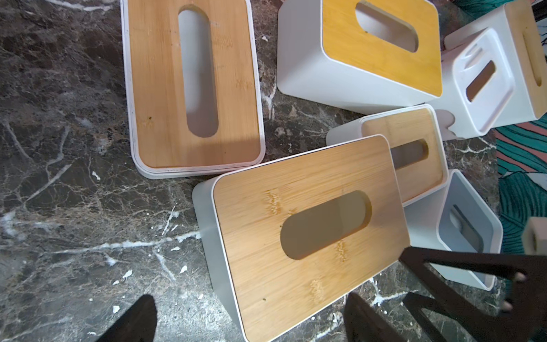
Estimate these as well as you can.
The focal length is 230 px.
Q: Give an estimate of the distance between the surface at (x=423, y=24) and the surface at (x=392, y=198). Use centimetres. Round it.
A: 23cm
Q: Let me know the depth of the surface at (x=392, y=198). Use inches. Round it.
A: 11in
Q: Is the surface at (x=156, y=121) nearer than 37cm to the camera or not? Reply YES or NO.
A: YES
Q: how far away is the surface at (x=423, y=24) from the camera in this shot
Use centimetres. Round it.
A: 34cm
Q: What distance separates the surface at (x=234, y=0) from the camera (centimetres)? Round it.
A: 24cm
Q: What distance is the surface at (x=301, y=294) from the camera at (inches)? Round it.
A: 8in
